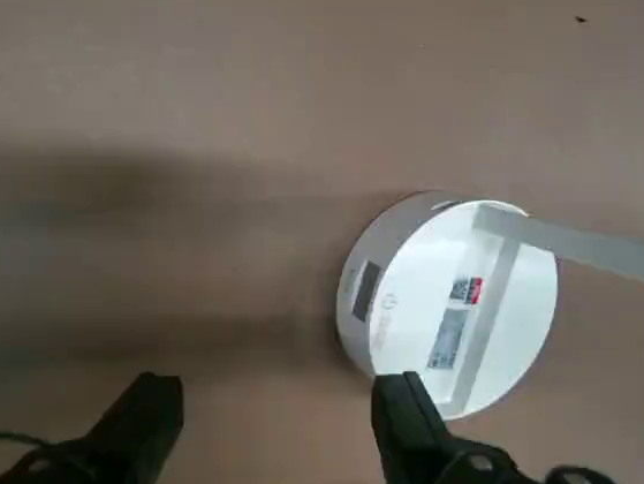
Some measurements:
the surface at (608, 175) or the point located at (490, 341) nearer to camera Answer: point located at (490, 341)
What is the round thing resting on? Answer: A plain brownish surface
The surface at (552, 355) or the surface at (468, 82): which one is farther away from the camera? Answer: surface at (552, 355)
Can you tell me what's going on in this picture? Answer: A round white object with labels and a pale strip across it rests on a plain brownish surface, with dark gripper fingers at the bottom edge.
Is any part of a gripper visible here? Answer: Yes, its dark fingers can be seen.
